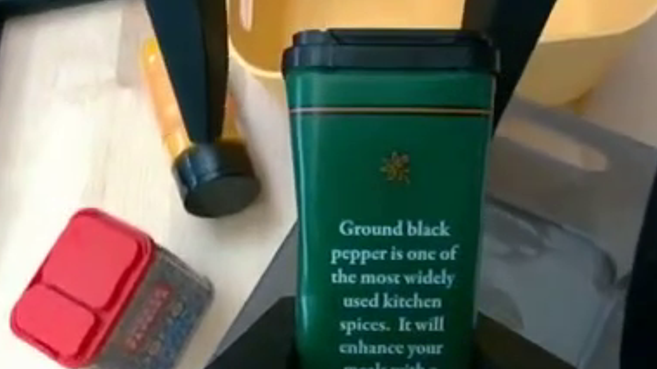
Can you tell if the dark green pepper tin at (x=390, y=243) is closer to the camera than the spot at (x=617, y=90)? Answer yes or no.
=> Yes.
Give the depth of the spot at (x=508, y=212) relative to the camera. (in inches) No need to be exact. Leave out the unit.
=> 12
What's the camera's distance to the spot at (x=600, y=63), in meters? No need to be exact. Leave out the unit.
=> 0.27
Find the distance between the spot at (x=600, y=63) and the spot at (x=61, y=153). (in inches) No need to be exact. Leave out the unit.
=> 13
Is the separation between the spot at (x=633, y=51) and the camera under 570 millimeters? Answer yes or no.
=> Yes.
